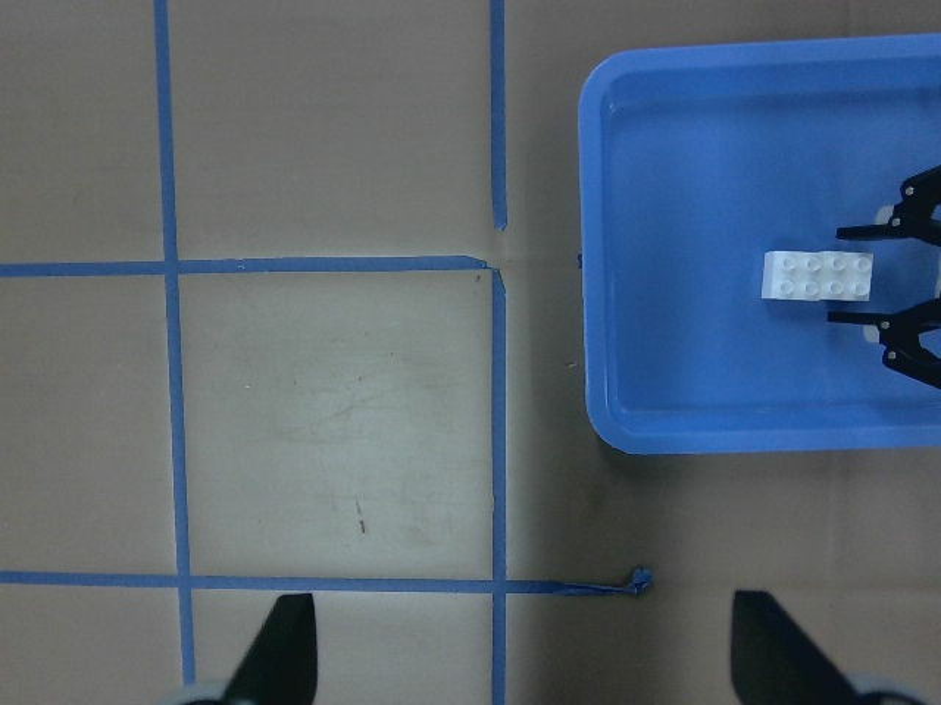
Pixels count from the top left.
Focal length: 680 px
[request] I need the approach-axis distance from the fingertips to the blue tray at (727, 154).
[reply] 32.9 cm
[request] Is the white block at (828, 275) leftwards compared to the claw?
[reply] no
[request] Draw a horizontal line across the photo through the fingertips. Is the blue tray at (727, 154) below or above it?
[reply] above
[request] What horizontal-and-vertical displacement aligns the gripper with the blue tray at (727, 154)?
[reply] right by 15.8 cm; up by 15.9 cm
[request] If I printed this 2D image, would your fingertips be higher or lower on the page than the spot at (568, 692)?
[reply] higher
